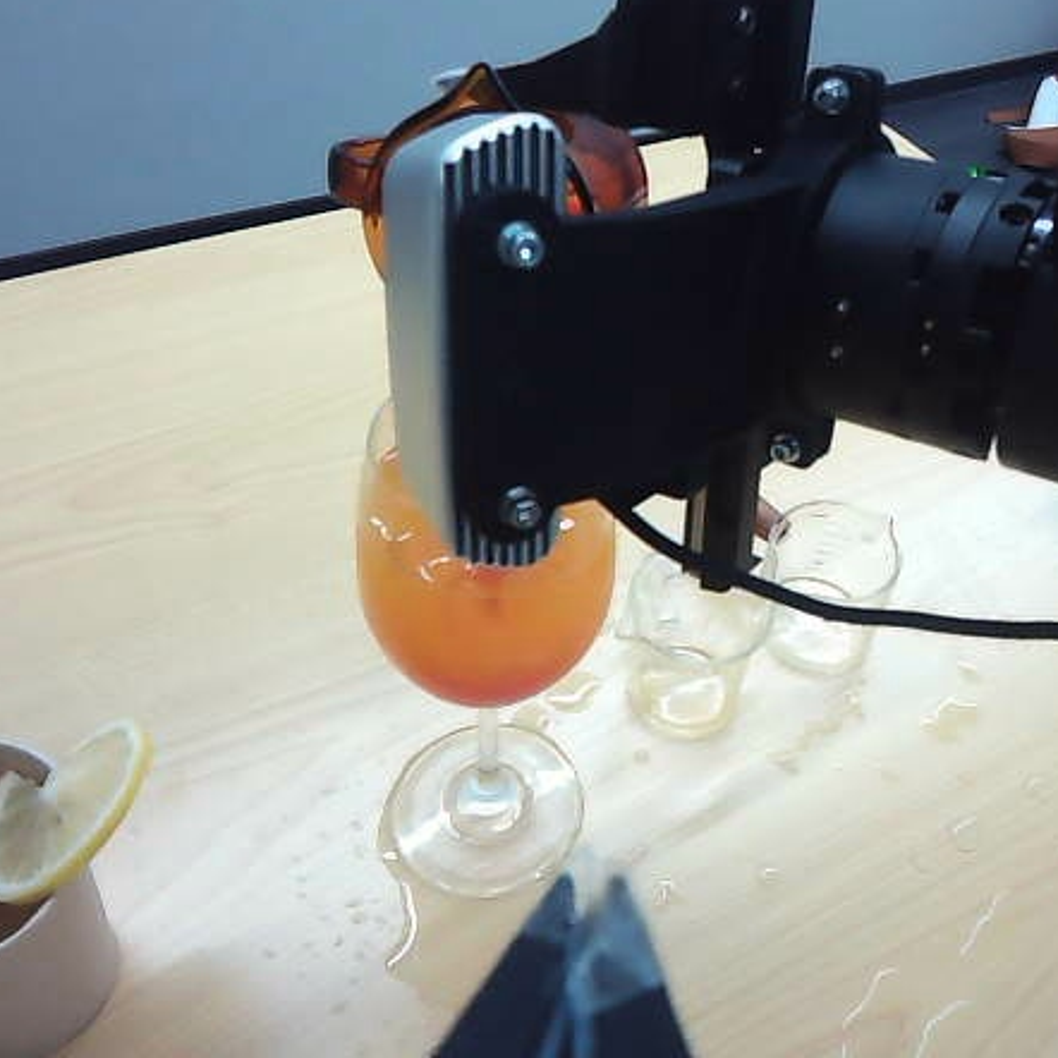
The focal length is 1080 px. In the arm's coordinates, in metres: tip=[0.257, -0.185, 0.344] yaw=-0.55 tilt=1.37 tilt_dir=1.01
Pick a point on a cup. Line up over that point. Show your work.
Cup: pixel (3, 980)
Spot straight below the gripper: below the image
Error right in the image ≈ -0.169 m
Error up in the image ≈ 0.092 m
Image right, in the arm's axes = (cos(yaw), sin(yaw)) = (cos(-0.55), sin(-0.55)) = (0.853, -0.523)
Image up, in the arm's axes = (-sin(yaw), cos(yaw)) = (0.523, 0.853)
Move = error right × image right + error up × image up = -0.169 × (0.853, -0.523) + 0.092 × (0.523, 0.853) = (-0.096, 0.167) m
Target = tip + move = (0.257, -0.185) + (-0.096, 0.167) = (0.161, -0.018) m
Distance to move = √((-0.096)² + 0.167²) = 0.193 m
Lined up before moving (within 0.02 m)? 0.193 ≥ 0.02, so no
